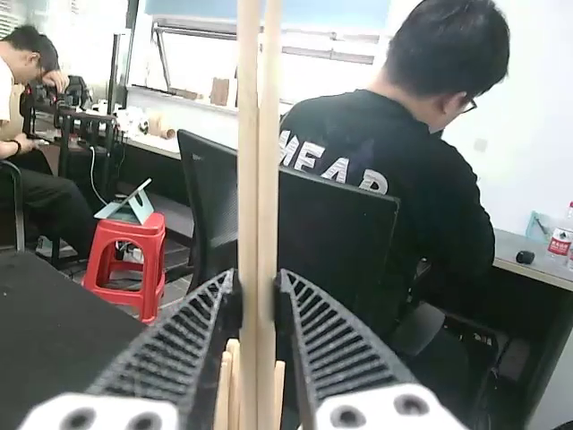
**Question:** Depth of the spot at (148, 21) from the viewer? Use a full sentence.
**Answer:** Measured from the camera, the spot at (148, 21) is 233.1 cm away.

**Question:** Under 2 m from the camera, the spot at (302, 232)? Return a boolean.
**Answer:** True

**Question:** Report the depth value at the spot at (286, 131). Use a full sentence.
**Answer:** From the viewpoint of this photo, the spot at (286, 131) is 79.9 cm away.

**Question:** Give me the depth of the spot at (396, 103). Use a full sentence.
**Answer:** The z-distance from the camera to the spot at (396, 103) is 73.6 cm.

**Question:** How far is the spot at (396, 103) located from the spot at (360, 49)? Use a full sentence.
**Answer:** Measured point to point, the spot at (396, 103) and the spot at (360, 49) are 128.0 cm apart.

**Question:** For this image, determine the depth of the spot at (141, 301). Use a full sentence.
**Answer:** The depth of the spot at (141, 301) is 149.8 cm.

